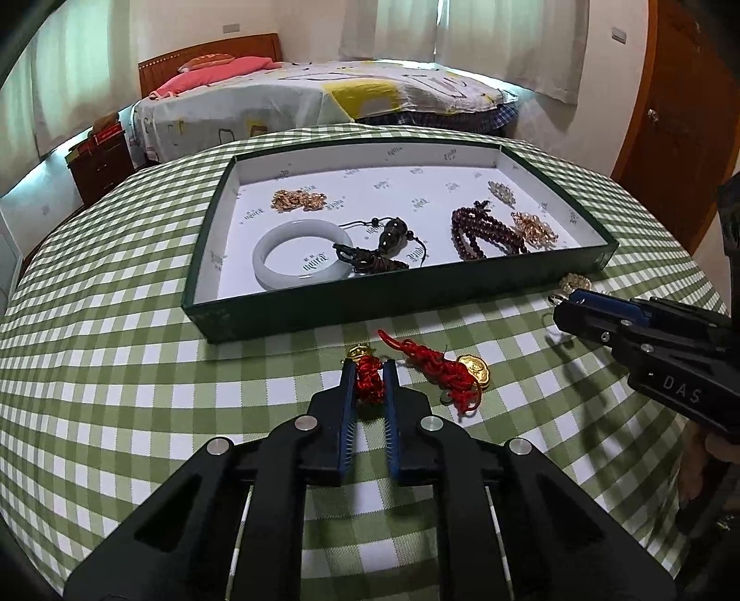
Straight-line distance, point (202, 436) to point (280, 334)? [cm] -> Just about 7.2 cm.
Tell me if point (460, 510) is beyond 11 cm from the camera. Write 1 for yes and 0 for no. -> 0
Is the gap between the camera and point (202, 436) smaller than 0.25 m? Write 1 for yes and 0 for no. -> 1
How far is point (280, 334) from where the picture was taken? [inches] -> Close to 6.1 in.
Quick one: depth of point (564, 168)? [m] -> The camera is 0.408 m from point (564, 168).
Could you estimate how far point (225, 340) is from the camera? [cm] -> The camera is 14.6 cm from point (225, 340).
